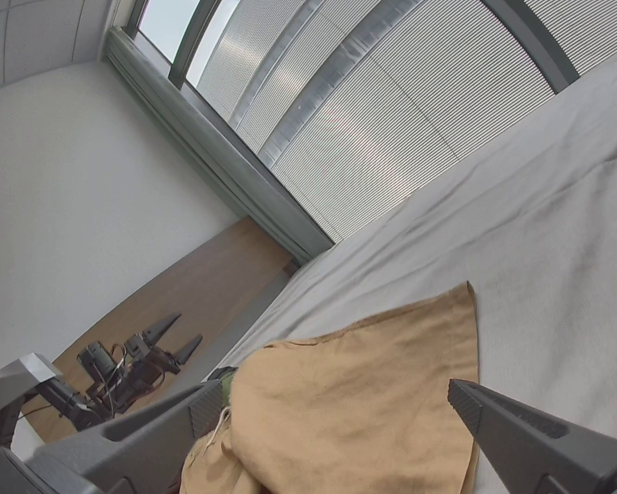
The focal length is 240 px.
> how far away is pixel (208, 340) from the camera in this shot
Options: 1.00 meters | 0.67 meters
1.00 meters
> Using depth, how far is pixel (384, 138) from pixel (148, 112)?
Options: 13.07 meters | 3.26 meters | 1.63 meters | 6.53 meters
1.63 meters
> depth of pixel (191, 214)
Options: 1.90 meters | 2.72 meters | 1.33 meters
1.33 meters
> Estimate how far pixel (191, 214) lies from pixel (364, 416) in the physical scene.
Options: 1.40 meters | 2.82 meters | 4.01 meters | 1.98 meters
1.40 meters
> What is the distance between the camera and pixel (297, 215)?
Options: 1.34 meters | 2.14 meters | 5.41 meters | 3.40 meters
1.34 meters
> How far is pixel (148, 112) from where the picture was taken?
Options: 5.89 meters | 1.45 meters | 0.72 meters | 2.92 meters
1.45 meters
